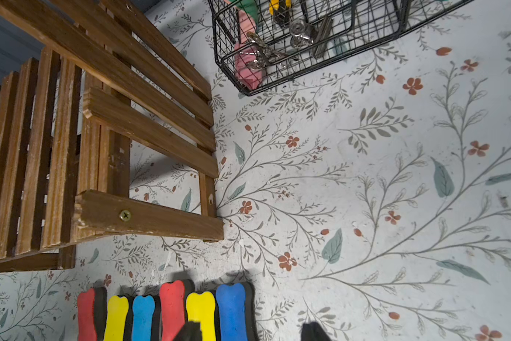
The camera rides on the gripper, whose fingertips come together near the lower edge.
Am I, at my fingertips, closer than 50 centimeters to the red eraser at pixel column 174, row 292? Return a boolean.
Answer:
true
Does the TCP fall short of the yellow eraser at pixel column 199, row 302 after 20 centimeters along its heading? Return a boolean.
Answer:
false
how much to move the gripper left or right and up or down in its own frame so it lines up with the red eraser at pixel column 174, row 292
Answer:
Aligning the claw with the red eraser at pixel column 174, row 292 in the gripper frame takes 10 centimeters left and 14 centimeters down.
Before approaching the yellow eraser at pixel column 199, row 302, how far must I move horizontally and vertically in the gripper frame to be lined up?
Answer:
Move the gripper 6 centimeters left and 14 centimeters down.
